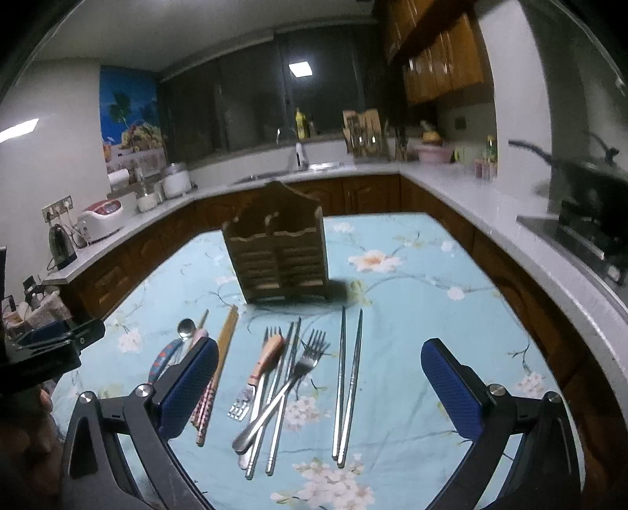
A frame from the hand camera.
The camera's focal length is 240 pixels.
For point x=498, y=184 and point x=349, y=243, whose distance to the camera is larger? Point x=498, y=184.
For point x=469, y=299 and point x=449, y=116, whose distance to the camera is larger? Point x=449, y=116.
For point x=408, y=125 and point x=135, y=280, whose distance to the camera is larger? Point x=408, y=125.
